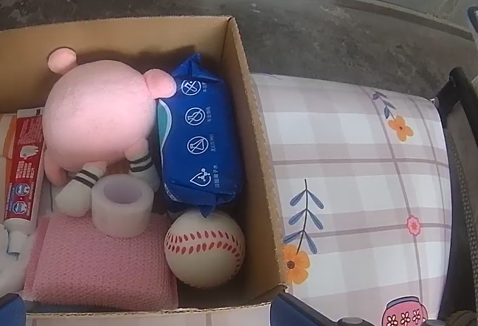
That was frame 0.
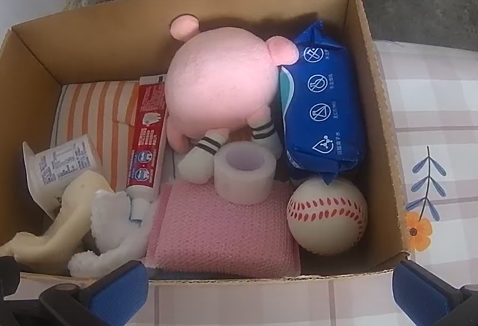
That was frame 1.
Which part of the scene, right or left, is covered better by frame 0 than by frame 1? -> right
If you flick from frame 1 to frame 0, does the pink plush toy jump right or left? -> left
